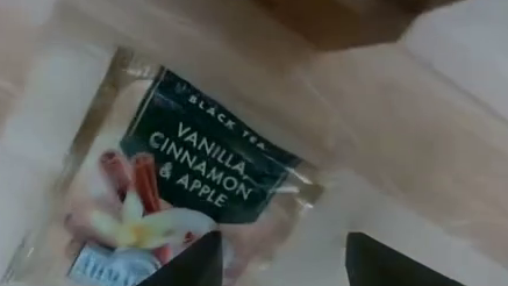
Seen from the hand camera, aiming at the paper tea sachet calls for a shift up.
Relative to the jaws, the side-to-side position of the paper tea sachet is 3.0 cm left.
